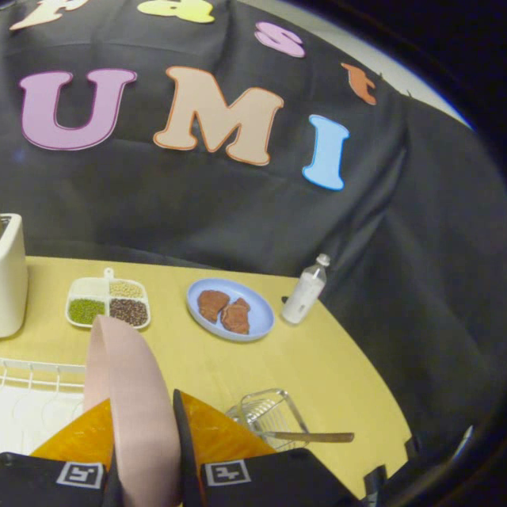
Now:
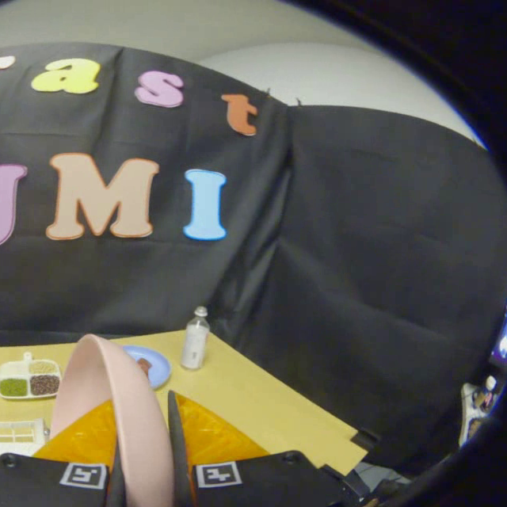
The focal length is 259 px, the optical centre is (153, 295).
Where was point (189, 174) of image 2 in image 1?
[314, 119]
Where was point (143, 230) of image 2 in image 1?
[261, 159]
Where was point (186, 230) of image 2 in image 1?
[305, 170]
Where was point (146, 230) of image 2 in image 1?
[264, 159]
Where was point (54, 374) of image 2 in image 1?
[140, 300]
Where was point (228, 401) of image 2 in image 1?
[323, 369]
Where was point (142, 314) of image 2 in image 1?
[240, 250]
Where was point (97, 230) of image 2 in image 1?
[212, 146]
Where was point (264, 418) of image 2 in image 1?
[353, 398]
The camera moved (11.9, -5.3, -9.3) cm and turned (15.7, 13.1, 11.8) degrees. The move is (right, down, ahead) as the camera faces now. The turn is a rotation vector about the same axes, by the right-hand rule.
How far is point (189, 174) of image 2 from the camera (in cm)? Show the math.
Same point in image 1: (314, 119)
Lens distortion: too large to triangulate
Estimated depth ≈ 88.6 cm
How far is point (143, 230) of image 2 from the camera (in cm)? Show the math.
Same point in image 1: (261, 159)
Lens distortion: too large to triangulate
Estimated depth ≈ 90.4 cm
